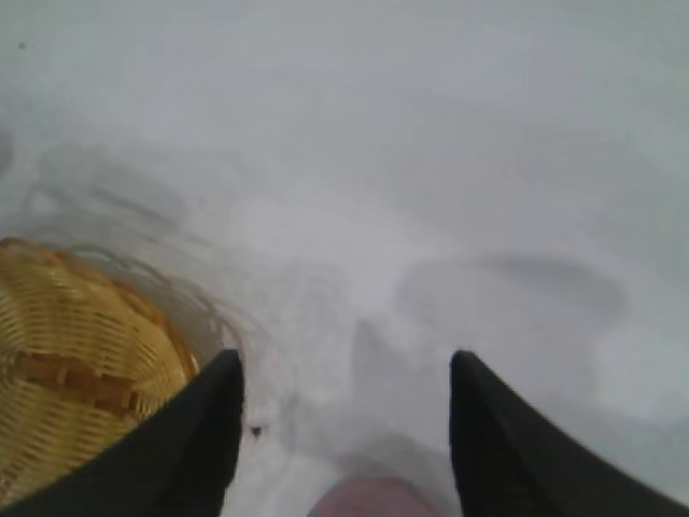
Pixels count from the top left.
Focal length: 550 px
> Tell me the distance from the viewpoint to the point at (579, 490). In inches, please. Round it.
approx. 3 in
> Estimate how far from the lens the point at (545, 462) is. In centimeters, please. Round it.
approx. 8 cm
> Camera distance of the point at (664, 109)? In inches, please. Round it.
approx. 9 in
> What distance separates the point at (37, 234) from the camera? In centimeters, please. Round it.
approx. 29 cm
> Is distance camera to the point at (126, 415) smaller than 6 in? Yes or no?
no
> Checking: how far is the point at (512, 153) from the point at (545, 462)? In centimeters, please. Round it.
approx. 17 cm
